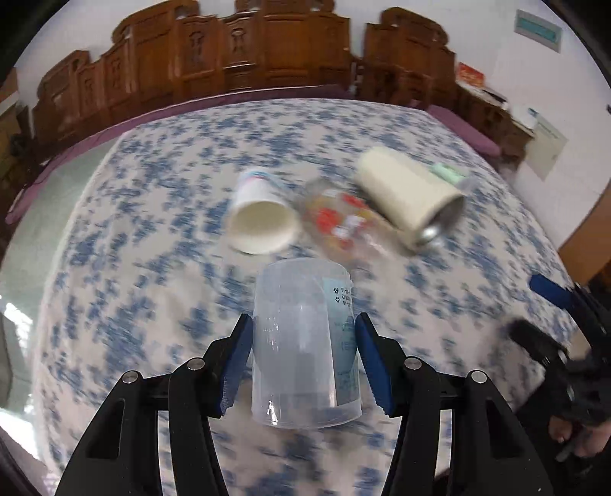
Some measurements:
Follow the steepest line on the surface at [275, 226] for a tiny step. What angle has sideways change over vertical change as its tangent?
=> 7°.
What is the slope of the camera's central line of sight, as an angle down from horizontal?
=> 53°.
